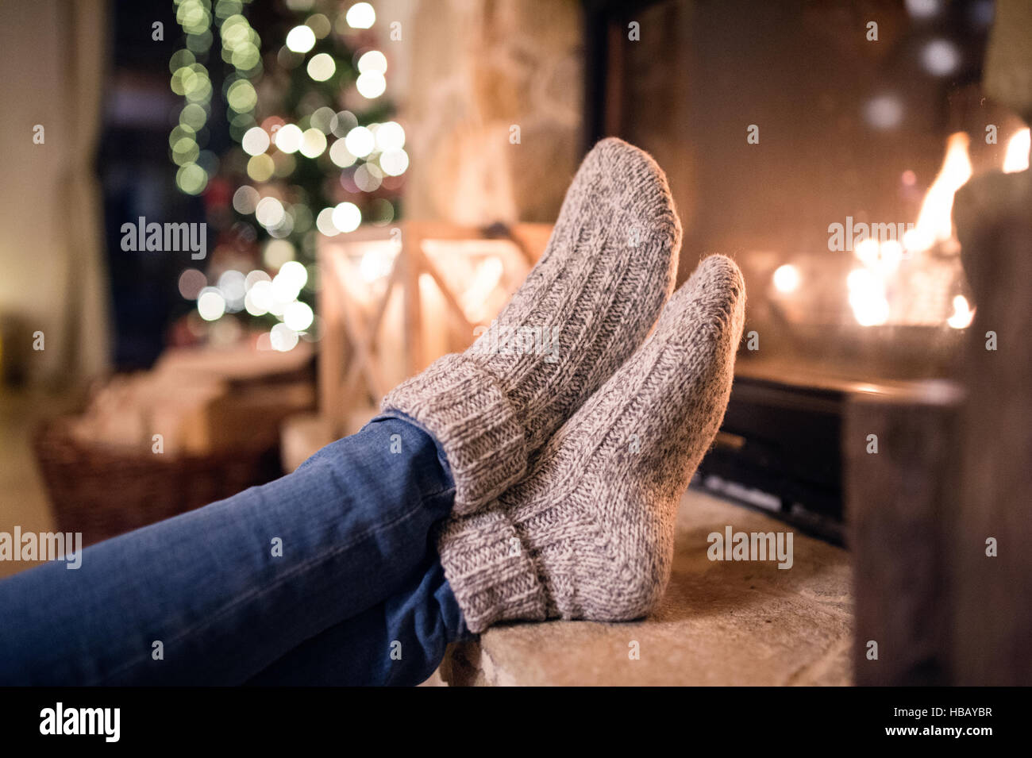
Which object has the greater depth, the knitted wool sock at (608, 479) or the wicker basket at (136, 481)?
the wicker basket
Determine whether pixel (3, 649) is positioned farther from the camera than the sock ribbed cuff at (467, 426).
no
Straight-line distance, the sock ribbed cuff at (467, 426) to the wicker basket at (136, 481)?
79.8 cm
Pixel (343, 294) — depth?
117.3 cm
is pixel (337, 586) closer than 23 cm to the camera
no
